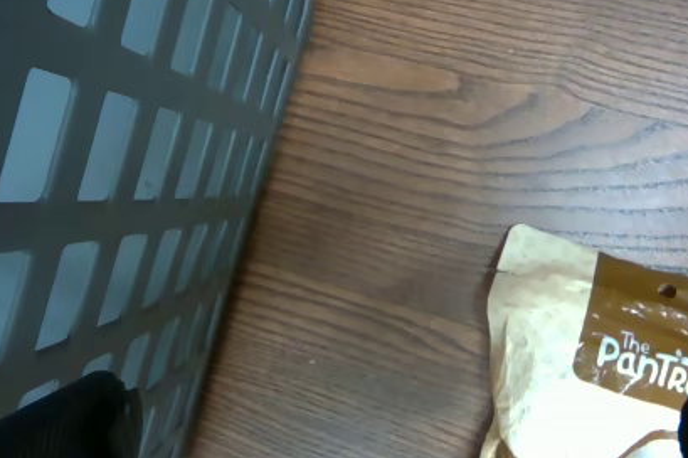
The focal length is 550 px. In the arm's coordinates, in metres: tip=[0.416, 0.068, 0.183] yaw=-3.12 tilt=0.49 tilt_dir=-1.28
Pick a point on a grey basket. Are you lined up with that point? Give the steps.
Grey basket: pixel (81, 36)
Where the gripper would land: (441, 285)
Error right in the picture ≈ -0.065 m
Error up in the picture ≈ 0.070 m
Picture right, in the arm's axes = (cos(yaw), sin(yaw)) = (cos(-3.12), sin(-3.12)) = (-1.000, -0.022)
Picture up, in the arm's axes = (-sin(yaw), cos(yaw)) = (0.022, -1.000)
Move = error right × picture right + error up × picture up = -0.065 × (-1.000, -0.022) + 0.070 × (0.022, -1.000) = (0.067, -0.069) m
Target = tip + move = (0.416, 0.068) + (0.067, -0.069) = (0.483, -0.001) m
Distance to move = √(0.067² + (-0.069)²) = 0.096 m
Lined up (within 0.02 m)? 0.096 ≥ 0.02, so no
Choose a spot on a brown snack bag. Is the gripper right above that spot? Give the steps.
Brown snack bag: pixel (613, 329)
Where the gripper would land: (441, 285)
Error right in the picture ≈ 0.078 m
Error up in the picture ≈ -0.015 m
Picture right, in the arm's axes = (cos(yaw), sin(yaw)) = (cos(-3.12), sin(-3.12)) = (-1.000, -0.022)
Picture up, in the arm's axes = (-sin(yaw), cos(yaw)) = (0.022, -1.000)
Move = error right × picture right + error up × picture up = 0.078 × (-1.000, -0.022) + (-0.015) × (0.022, -1.000) = (-0.078, 0.013) m
Target = tip + move = (0.416, 0.068) + (-0.078, 0.013) = (0.338, 0.081) m
Distance to move = √((-0.078)² + 0.013²) = 0.079 m
Lined up (within 0.02 m)? 0.079 ≥ 0.02, so no
